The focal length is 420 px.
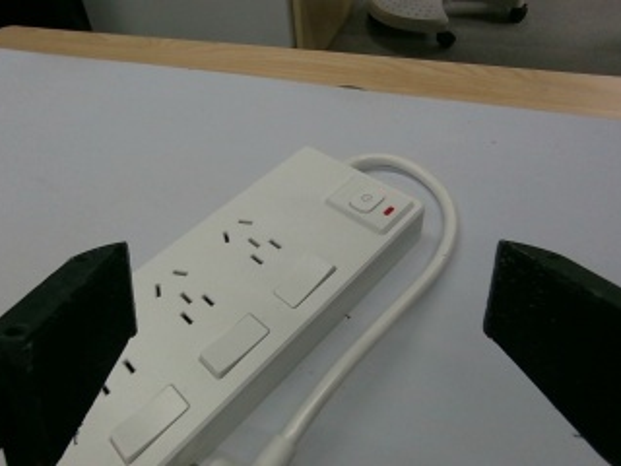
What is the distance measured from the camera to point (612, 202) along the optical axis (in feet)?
0.819

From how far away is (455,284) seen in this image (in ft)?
0.721

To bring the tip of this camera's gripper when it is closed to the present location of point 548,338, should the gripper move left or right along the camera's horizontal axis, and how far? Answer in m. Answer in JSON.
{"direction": "right", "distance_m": 0.047}

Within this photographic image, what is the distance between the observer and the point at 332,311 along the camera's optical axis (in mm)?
197

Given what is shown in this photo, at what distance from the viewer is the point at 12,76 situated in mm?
415

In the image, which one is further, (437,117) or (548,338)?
(437,117)

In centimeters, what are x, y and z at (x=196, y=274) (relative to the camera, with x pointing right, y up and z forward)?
(-5.6, -2.0, 20.2)

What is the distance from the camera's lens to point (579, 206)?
24.9 centimetres

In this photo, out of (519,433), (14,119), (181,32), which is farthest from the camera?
(181,32)

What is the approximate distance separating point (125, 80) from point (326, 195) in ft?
0.890

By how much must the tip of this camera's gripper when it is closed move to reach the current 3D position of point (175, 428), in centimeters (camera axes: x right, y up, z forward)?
(-5.0, -6.7, 4.2)

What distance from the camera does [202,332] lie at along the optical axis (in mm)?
181

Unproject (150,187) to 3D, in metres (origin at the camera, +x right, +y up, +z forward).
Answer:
(-0.111, 0.032, 0.284)

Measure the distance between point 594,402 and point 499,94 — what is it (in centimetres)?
33.4

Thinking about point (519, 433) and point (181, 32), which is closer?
point (519, 433)

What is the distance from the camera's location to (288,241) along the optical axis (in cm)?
21.2

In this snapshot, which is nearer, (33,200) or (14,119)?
(33,200)

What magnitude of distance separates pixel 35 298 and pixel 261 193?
0.573 feet

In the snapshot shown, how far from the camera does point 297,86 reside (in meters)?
0.355

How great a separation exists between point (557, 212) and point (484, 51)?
1.484 metres

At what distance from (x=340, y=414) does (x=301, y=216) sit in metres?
0.097

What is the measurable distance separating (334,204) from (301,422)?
111 millimetres

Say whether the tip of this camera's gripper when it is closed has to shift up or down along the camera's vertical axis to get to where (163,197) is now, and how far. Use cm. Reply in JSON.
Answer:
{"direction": "up", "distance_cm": 3.1}

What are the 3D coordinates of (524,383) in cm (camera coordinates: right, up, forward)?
(9.0, -6.3, 18.5)

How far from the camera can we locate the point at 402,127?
12.11 inches

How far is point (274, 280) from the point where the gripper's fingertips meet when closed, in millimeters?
87

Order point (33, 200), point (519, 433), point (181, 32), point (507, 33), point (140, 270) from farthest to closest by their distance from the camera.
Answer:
point (507, 33) → point (181, 32) → point (33, 200) → point (140, 270) → point (519, 433)
